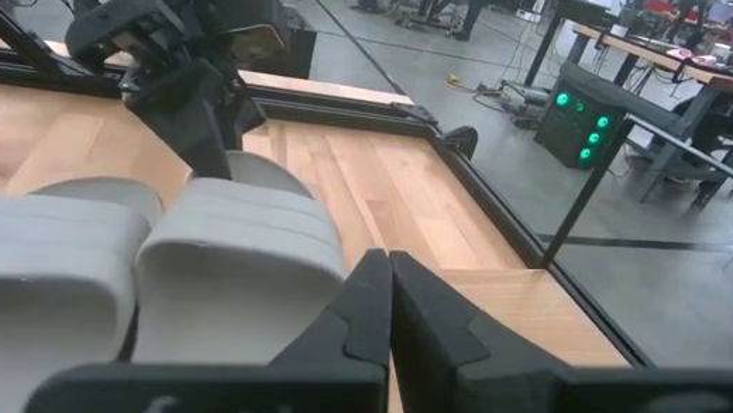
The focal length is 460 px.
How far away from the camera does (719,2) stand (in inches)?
118.06

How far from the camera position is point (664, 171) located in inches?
114.74

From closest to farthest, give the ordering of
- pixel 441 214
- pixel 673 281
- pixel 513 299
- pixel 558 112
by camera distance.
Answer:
pixel 513 299
pixel 441 214
pixel 673 281
pixel 558 112

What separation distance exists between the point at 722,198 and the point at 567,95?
51.57 inches

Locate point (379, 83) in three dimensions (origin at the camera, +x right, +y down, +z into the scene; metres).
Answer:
(0.088, -0.853, 3.180)

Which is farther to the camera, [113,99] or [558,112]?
[558,112]

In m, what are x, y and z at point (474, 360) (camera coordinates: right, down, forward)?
(0.014, 0.020, 0.061)

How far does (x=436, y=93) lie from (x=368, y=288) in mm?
3636

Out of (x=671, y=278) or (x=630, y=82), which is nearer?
(x=671, y=278)

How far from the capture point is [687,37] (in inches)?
115.58

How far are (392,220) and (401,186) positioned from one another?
0.08 m

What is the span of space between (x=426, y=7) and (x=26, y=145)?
4440 mm

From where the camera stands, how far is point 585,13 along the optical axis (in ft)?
10.33

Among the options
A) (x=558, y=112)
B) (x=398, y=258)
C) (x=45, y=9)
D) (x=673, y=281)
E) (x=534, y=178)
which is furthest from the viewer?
(x=558, y=112)

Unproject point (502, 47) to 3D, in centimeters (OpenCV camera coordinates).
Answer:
(126.5, -149.1, 432.3)

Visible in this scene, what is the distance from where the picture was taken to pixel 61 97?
1.654 feet

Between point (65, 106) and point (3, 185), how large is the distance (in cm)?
16.7

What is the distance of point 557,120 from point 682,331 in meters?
1.71

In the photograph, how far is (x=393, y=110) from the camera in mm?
708

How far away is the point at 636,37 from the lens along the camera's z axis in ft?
9.62

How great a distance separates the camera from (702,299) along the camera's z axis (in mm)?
2080

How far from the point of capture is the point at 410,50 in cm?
418.5
